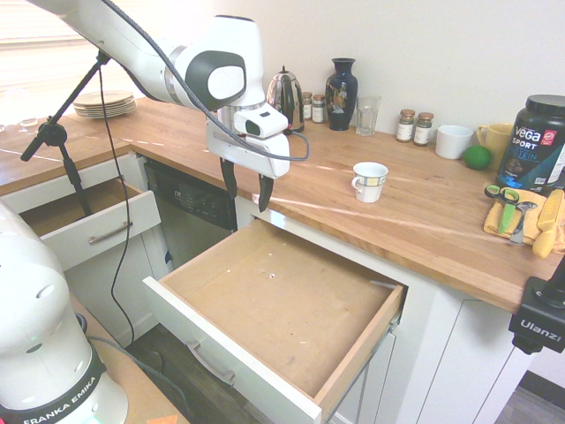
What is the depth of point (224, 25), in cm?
51.7
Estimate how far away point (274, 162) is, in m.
0.605
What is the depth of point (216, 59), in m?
0.488
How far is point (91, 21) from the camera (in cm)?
43.6
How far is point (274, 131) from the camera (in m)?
0.585
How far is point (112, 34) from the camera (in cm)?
47.4
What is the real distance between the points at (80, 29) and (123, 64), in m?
0.085
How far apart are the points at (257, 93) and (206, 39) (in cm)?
11.9
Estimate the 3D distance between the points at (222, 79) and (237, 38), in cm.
7.5
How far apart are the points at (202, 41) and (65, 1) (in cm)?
19.5
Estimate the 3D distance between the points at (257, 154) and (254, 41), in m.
0.184
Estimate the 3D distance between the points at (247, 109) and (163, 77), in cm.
14.2
